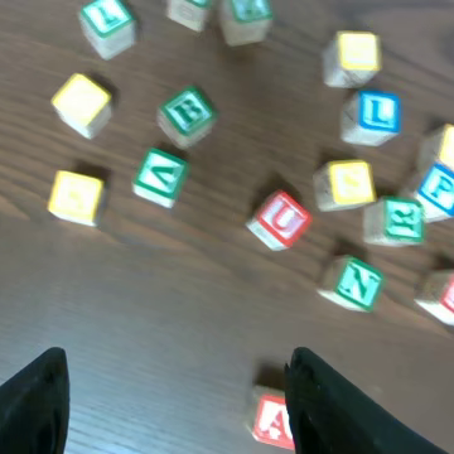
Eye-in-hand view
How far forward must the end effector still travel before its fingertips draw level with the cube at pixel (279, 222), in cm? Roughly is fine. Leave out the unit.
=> 19
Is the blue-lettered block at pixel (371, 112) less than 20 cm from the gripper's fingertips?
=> No.
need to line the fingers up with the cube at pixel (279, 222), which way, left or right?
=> right
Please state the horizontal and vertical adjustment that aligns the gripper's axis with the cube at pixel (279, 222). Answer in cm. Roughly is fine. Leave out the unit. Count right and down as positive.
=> 7, 5
